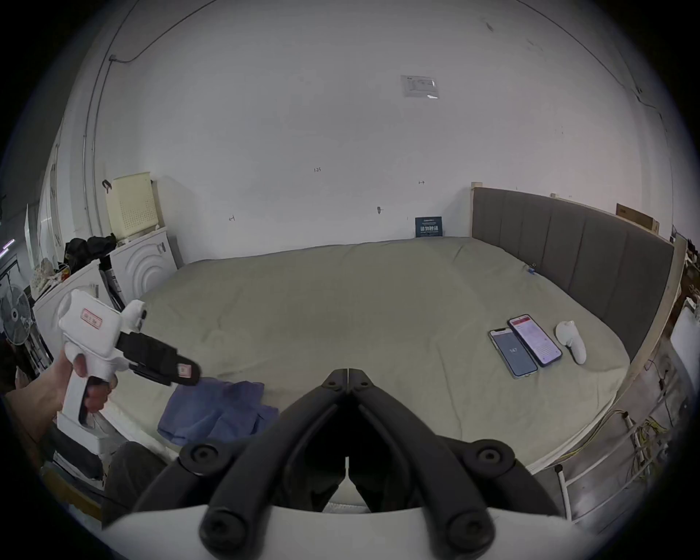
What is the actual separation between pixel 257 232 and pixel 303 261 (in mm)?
506

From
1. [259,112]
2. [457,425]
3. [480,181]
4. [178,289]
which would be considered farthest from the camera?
[480,181]

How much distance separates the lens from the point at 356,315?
54.9cm

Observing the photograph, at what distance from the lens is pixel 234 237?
1.276m

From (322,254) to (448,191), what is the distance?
2.824 ft

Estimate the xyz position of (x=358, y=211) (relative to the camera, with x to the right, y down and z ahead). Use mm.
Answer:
(50, -411, 1195)

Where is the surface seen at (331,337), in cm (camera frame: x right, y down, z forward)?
(-4.4, 13.5, 48.0)

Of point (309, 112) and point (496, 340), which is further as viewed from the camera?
point (309, 112)

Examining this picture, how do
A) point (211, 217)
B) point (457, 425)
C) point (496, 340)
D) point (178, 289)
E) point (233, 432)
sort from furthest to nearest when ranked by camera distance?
point (211, 217), point (178, 289), point (496, 340), point (457, 425), point (233, 432)

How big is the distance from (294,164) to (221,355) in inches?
42.76

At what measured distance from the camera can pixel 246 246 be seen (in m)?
1.302

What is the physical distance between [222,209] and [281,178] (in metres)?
0.482

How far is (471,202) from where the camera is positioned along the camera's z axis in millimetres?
1068

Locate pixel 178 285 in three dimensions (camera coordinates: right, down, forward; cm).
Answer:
(-93.7, 2.7, 88.3)

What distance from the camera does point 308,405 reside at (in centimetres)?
7.3

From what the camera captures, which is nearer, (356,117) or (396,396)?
(396,396)

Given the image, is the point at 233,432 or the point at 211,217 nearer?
the point at 233,432

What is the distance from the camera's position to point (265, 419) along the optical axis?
25.5 cm

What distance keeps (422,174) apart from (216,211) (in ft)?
4.496

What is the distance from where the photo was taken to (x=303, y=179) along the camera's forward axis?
3.677 ft

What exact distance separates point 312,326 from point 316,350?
91 millimetres

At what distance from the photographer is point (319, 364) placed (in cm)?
40.5

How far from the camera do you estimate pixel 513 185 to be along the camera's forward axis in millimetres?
1044
